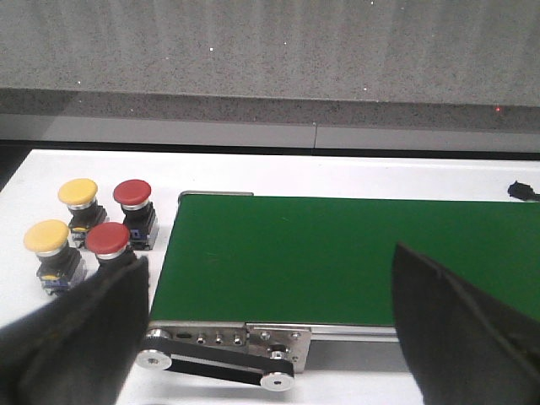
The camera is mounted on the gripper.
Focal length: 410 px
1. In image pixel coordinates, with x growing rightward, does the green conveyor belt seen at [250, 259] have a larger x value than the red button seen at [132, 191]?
yes
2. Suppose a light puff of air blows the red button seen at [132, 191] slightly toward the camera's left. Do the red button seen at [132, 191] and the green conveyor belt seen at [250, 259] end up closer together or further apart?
further apart
